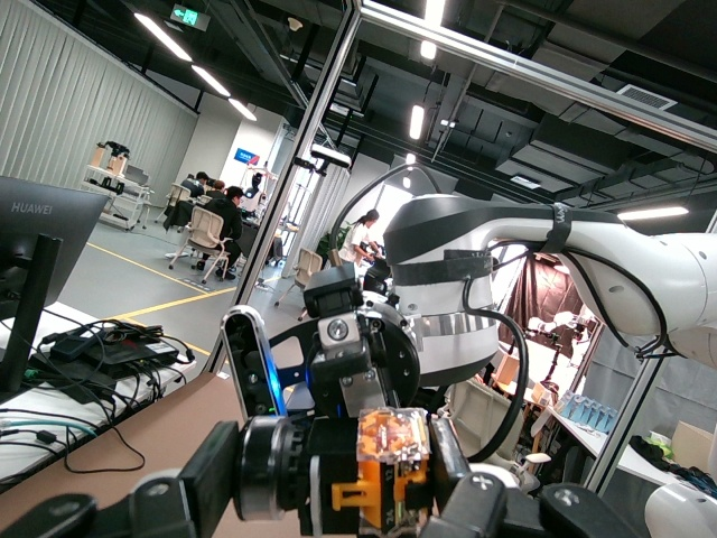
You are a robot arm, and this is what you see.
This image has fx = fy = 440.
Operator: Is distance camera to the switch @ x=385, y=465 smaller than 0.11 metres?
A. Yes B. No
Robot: B. No
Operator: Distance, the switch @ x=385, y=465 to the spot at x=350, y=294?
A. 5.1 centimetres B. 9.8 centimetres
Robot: B. 9.8 centimetres
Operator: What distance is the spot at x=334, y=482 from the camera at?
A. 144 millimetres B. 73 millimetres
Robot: A. 144 millimetres
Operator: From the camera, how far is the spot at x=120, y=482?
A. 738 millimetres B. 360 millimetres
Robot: A. 738 millimetres
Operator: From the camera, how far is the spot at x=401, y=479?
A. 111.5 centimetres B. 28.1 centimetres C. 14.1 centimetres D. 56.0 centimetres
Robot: C. 14.1 centimetres
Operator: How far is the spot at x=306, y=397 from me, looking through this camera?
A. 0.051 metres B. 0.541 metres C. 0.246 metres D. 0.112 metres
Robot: C. 0.246 metres
